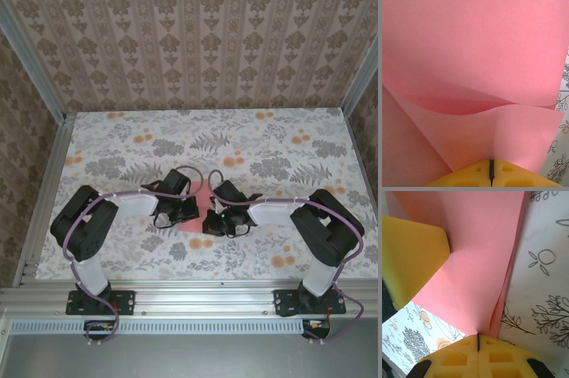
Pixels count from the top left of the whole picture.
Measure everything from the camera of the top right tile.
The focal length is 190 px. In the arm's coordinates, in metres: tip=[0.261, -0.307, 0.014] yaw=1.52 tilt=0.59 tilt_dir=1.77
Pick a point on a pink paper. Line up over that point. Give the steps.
Pink paper: at (462, 44)
Going straight down, the gripper lands at: (489, 166)
Gap right in the picture ~ -0.011 m
Gap up in the picture ~ 0.062 m
Picture right, in the arm's axes = (cos(yaw), sin(yaw)) = (cos(1.52), sin(1.52)) = (0.051, 0.999)
Picture up, in the arm's axes = (-sin(yaw), cos(yaw)) = (-0.999, 0.051)
Move = gap right * picture right + gap up * picture up = -0.011 * (0.051, 0.999) + 0.062 * (-0.999, 0.051) = (-0.062, -0.008) m
Target = tip + move = (0.261, -0.307) + (-0.062, -0.008) = (0.199, -0.315) m
Length of the move = sqrt((-0.062)**2 + (-0.008)**2) = 0.063 m
Lined up before moving (within 0.02 m)? 0.063 >= 0.02, so no
